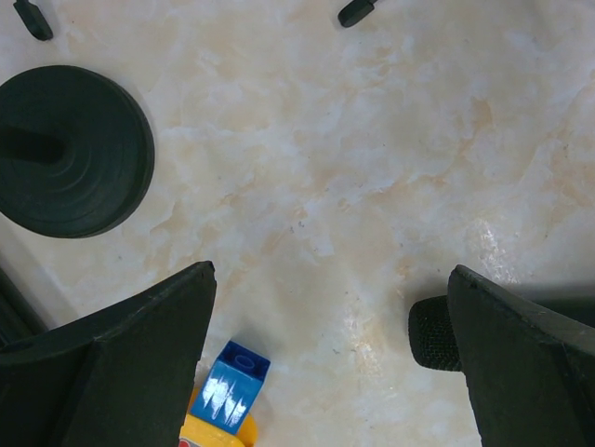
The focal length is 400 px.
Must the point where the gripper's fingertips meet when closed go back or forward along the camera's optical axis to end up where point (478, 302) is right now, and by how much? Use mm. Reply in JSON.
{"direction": "back", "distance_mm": 35}

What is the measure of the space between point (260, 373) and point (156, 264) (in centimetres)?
10.0

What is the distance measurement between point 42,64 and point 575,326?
323 millimetres

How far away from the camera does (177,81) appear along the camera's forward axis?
26.8 centimetres

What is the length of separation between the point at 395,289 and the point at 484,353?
0.510ft

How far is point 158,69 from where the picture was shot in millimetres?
268

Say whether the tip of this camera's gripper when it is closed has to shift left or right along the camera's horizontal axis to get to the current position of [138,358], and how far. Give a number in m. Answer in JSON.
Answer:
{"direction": "left", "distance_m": 0.048}

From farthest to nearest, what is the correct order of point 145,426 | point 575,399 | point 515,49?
1. point 515,49
2. point 145,426
3. point 575,399

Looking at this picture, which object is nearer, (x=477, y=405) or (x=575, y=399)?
(x=575, y=399)

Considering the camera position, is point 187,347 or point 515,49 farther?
point 515,49

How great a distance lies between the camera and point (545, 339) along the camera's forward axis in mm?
78

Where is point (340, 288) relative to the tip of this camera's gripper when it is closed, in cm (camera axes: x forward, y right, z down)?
(11.7, 1.8, 2.4)

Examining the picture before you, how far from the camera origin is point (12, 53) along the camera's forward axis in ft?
0.90

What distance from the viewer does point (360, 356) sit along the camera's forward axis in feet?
0.88

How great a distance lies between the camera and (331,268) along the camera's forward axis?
0.27 metres

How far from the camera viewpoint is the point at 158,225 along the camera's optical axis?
273 mm

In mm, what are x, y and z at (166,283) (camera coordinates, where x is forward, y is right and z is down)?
(124, -39, 18)

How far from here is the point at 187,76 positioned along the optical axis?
267mm

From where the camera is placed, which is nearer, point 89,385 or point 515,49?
point 89,385

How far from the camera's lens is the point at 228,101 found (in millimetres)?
266

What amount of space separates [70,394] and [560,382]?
89 mm

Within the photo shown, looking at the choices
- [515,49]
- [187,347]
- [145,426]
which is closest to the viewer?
[145,426]

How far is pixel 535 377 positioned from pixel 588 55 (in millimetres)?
258

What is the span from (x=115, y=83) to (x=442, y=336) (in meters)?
0.25

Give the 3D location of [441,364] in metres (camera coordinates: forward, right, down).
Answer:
(0.224, 0.082, 0.081)

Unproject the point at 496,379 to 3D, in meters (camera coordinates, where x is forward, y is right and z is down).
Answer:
(0.100, 0.052, 0.041)

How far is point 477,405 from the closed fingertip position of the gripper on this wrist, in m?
0.06
